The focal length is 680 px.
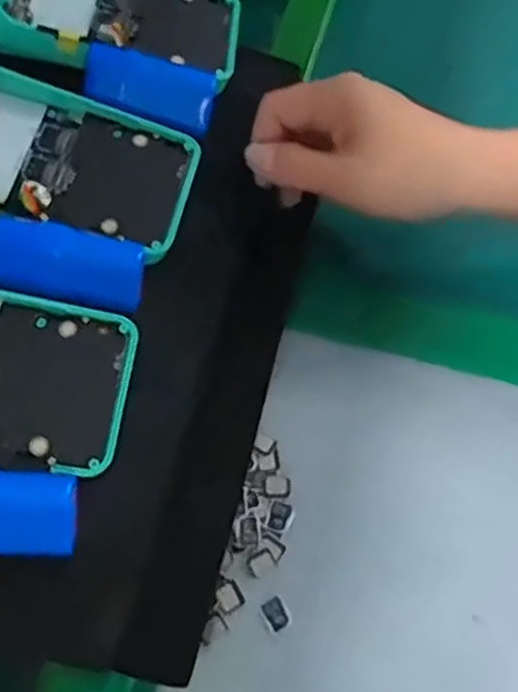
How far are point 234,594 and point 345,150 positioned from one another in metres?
0.223

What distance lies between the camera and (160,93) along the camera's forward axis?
1.155 ft

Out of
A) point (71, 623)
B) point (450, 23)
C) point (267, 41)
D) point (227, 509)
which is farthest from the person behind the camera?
point (450, 23)

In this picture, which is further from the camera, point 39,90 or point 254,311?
point 254,311

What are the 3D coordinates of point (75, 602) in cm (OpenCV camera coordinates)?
(-8.3, 11.6, 31.5)

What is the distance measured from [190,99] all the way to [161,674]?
282 millimetres

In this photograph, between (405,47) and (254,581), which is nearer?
(254,581)

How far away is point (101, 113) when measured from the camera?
1.128ft

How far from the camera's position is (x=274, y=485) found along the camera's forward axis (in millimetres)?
357

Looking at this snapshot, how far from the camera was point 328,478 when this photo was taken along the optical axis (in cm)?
36.0

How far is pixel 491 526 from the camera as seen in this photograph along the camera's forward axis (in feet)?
1.122

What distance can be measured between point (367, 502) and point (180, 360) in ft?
0.402

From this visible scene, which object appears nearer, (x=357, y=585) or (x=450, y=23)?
(x=357, y=585)

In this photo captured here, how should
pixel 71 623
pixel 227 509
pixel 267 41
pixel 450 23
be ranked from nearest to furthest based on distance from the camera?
pixel 71 623 → pixel 227 509 → pixel 267 41 → pixel 450 23

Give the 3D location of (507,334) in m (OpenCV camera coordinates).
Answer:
(0.144, -0.007, 0.386)

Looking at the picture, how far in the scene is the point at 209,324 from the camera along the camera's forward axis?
366mm

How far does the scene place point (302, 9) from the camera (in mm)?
513

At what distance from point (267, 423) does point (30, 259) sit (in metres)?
0.148

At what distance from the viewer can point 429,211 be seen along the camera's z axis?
0.328 m

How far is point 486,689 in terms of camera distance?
316 mm

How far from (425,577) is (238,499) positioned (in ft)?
0.330

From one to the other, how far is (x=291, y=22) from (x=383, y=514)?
38.4cm

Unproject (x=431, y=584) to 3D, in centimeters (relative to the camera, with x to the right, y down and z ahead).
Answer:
(8.5, 11.7, 33.5)
